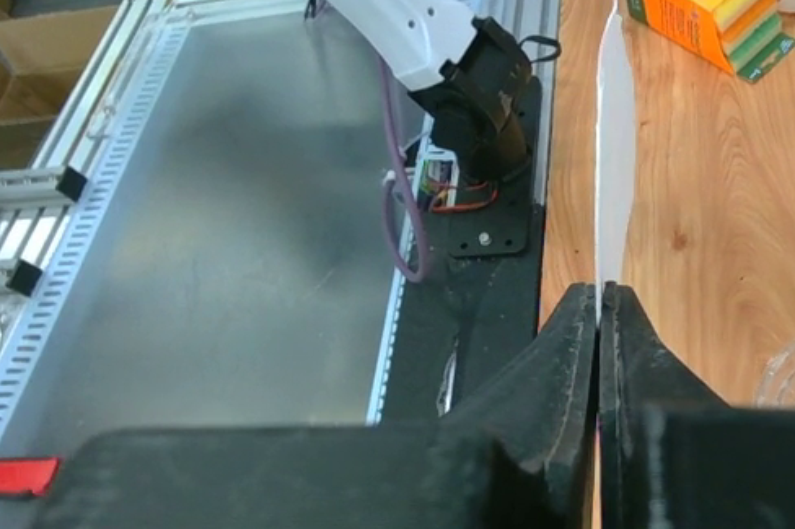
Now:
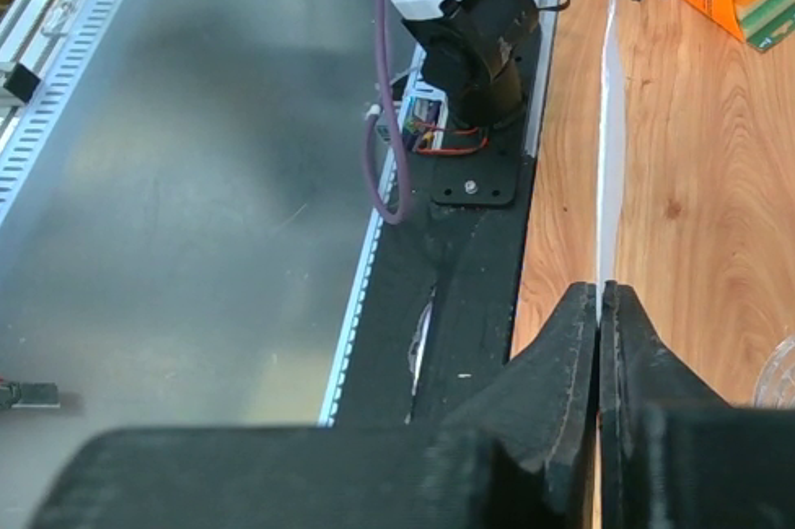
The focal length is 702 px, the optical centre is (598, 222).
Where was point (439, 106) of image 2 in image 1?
[450, 166]
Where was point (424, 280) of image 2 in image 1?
[447, 332]
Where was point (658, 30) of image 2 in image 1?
[652, 72]
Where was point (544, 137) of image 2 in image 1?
[551, 184]
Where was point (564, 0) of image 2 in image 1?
[555, 50]
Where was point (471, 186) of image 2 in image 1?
[485, 238]
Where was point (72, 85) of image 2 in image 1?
[115, 181]
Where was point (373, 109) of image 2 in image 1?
[390, 175]
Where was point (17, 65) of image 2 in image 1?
[66, 168]
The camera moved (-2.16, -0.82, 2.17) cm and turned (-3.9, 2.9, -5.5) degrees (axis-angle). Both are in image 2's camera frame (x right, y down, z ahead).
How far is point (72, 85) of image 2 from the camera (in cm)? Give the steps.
Same point in image 1: (115, 181)
Lens distortion: too large to triangulate
Estimated depth ≈ 67.7 cm
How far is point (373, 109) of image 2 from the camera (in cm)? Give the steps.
Same point in image 1: (390, 175)
Lens distortion: small
With the camera's turn undone = (390, 175) rotated by (3.9, -2.9, 5.5) degrees = (357, 104)
Parallax in x = 357 − 373 = -16 px
Pixels from centre = 357 − 598 = -241 px
Depth = (focal length × move right − pixels from centre × move ahead) ÷ parallax = (702 × (-2.16) − (-241) × 2.17) ÷ (-16) = (-1516.32 − (-522.97)) ÷ (-16) = -993.35 ÷ (-16) = 62.1 cm
